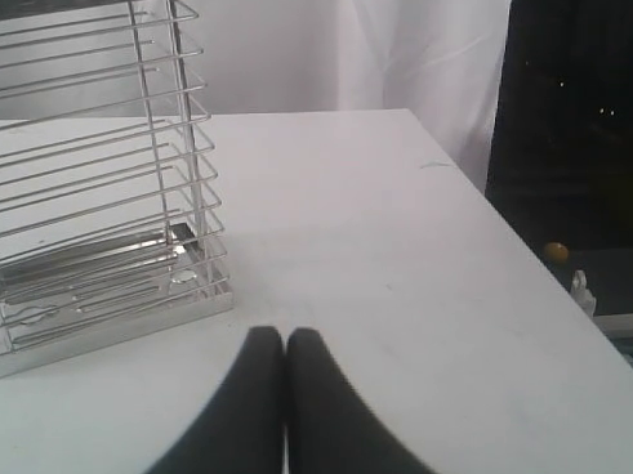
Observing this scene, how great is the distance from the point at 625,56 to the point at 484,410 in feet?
5.202

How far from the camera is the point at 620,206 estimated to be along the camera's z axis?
5.850 ft

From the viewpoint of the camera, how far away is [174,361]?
15.60 inches

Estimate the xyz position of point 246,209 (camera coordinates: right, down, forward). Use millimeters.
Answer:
(-62, -25, 558)

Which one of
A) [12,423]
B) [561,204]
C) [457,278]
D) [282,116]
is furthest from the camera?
[561,204]

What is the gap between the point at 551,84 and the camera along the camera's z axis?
5.628 feet

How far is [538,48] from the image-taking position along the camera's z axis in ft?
5.390

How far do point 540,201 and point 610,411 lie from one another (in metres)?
1.492

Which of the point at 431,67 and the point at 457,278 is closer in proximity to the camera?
the point at 457,278

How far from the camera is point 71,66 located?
76.0cm

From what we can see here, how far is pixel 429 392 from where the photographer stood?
385 millimetres

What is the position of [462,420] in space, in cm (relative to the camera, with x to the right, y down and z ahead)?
(8.0, 10.2, 36.8)

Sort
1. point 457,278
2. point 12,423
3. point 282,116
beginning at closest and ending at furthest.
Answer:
point 12,423
point 457,278
point 282,116

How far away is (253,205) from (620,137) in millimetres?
1547

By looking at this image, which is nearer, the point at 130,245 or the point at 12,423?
the point at 12,423

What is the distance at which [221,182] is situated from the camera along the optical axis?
1.966 feet

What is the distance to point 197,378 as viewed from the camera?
1.267 ft

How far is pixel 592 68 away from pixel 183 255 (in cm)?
152.7

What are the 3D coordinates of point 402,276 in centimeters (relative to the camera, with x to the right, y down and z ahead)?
(6.4, 2.9, 48.2)

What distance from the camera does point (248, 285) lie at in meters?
0.465

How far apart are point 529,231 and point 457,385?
56.89 inches

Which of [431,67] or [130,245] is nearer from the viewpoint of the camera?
[130,245]

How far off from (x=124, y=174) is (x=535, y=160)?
4.853 feet
